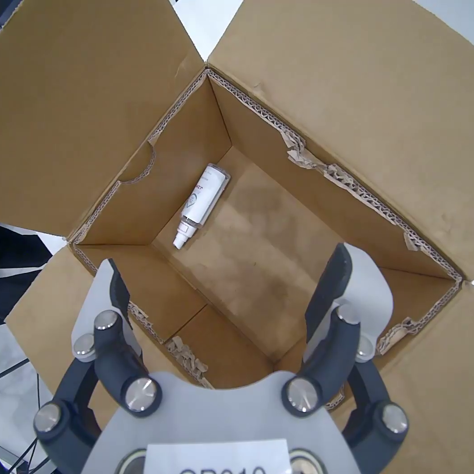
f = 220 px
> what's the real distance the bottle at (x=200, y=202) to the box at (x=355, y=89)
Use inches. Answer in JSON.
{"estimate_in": 8.9}
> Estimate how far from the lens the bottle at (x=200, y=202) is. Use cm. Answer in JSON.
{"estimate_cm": 32.2}
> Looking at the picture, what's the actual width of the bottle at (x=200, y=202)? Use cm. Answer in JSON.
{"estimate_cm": 4.0}
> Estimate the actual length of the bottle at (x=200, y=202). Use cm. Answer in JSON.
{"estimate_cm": 14.0}
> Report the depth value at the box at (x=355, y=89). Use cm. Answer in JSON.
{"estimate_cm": 16.6}
